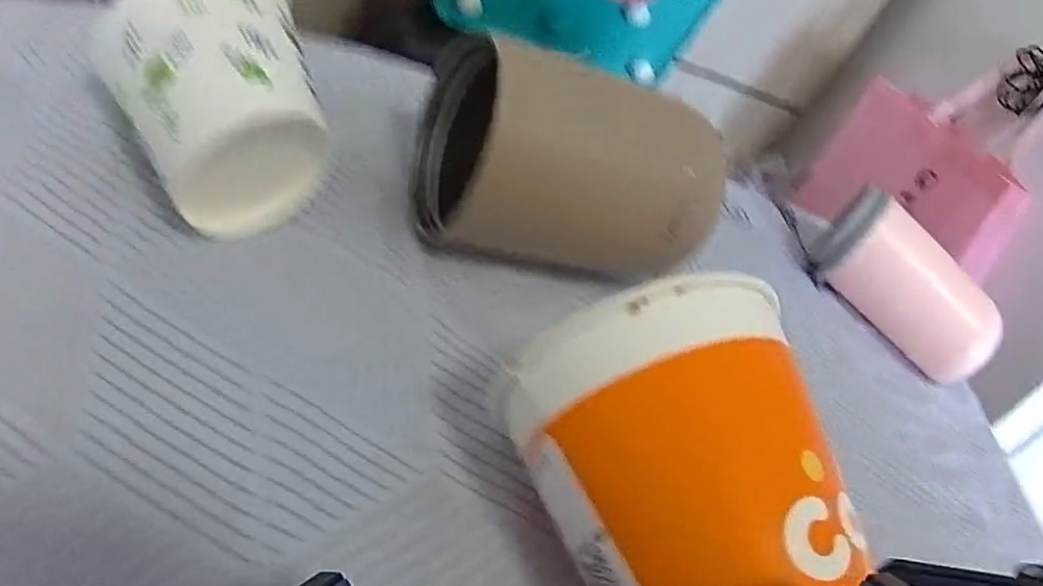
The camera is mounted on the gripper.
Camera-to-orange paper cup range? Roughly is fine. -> It's about 17 centimetres away.
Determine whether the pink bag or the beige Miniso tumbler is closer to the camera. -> The beige Miniso tumbler is closest.
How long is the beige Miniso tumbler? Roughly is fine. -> Around 11 centimetres long.
